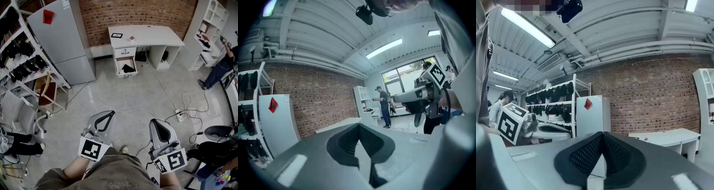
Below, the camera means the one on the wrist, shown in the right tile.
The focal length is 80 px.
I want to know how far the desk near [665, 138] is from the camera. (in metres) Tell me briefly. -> 0.77 meters, roughly.
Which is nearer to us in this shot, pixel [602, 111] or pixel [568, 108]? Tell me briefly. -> It's pixel [602, 111].
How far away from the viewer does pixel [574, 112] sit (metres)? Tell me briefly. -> About 1.32 meters from the camera.
